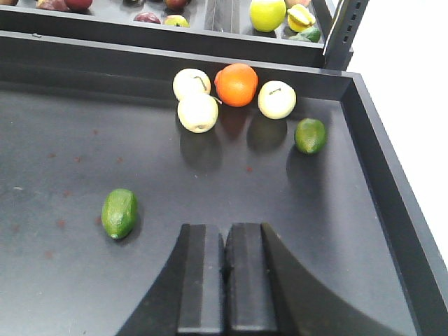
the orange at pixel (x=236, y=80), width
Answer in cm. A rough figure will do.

9 centimeters

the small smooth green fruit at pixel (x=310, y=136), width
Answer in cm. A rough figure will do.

6 centimeters

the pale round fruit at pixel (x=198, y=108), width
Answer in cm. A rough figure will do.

8 centimeters

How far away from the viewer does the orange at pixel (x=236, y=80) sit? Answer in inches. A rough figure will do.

28 inches

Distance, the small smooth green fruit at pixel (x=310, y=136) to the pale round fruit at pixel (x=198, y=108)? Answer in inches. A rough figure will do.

9 inches

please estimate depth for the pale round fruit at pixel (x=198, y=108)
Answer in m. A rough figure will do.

0.66 meters

